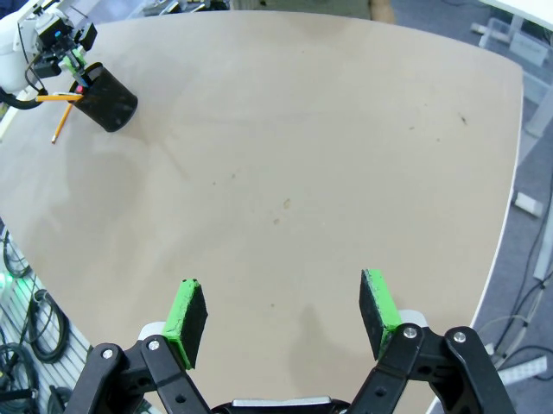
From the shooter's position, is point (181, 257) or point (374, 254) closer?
point (374, 254)

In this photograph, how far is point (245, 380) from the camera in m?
0.29

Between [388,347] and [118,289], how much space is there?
0.38 metres

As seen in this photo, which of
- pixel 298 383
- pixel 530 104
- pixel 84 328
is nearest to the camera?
pixel 298 383

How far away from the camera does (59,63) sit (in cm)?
36.6

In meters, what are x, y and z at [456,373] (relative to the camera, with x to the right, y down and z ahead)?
(0.058, 0.051, 0.080)

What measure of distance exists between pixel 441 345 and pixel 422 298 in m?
0.20

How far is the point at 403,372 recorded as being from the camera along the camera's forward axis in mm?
76

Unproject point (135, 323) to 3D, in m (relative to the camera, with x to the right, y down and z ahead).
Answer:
(-0.175, 0.137, 0.344)

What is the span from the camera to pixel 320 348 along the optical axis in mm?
278

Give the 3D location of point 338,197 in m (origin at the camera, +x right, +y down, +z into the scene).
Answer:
(0.064, -0.017, 0.322)

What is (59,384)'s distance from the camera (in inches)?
20.27

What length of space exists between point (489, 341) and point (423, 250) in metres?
0.96

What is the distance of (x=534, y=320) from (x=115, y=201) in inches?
52.76

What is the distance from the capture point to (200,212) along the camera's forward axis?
0.37 m

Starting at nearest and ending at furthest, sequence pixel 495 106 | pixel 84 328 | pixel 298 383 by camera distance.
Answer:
pixel 298 383 → pixel 495 106 → pixel 84 328

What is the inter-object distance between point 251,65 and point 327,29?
127mm

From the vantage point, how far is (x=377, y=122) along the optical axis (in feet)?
1.10

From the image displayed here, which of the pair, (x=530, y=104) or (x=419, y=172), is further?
(x=530, y=104)

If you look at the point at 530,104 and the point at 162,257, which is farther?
the point at 530,104

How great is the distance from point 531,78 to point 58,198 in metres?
1.83

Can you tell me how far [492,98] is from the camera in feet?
0.99

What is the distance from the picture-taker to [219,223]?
13.90 inches
